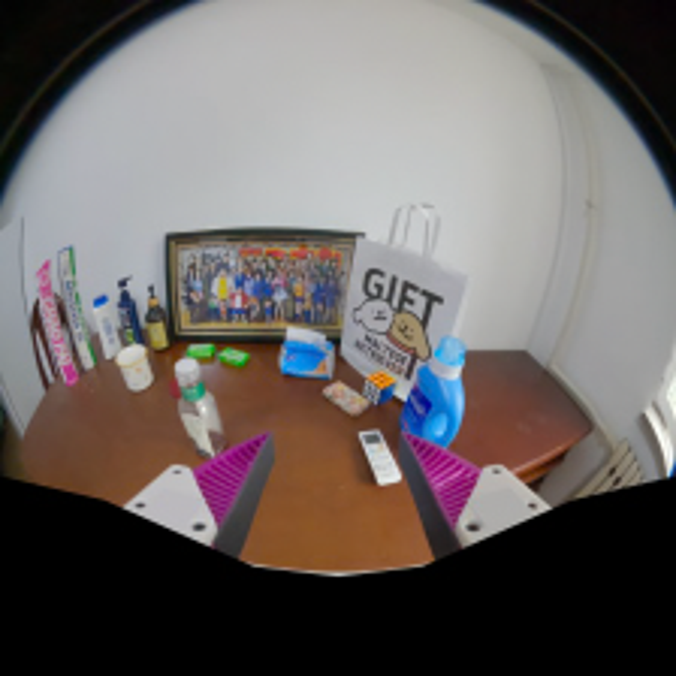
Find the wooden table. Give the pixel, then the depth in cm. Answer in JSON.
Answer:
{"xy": [303, 499], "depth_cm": 38.1}

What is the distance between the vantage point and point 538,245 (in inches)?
34.08

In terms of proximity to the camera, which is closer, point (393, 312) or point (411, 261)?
point (411, 261)

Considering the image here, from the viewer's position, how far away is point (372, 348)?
0.655 metres

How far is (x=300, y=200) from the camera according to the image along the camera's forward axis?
695 millimetres

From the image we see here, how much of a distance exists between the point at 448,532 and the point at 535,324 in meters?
1.359

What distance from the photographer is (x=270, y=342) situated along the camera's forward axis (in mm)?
792

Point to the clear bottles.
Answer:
(197, 411)

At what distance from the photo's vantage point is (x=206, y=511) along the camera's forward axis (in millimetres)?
65

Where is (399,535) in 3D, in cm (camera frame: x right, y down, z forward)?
(9.8, 32.5, 32.8)

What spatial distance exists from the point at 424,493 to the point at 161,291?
0.932 meters

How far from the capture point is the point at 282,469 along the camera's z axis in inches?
16.89

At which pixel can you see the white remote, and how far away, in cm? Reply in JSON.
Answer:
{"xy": [381, 457], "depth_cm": 45.7}

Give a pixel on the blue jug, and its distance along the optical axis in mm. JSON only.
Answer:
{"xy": [442, 396], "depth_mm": 418}

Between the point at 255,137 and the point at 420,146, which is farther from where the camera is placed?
the point at 420,146

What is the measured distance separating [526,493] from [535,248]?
1.218 meters

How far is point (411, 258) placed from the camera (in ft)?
1.684

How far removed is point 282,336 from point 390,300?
0.363 meters

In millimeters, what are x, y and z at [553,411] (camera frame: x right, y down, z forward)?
(763, 269, 667)

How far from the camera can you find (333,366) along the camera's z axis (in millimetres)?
728

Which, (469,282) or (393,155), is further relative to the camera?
(393,155)
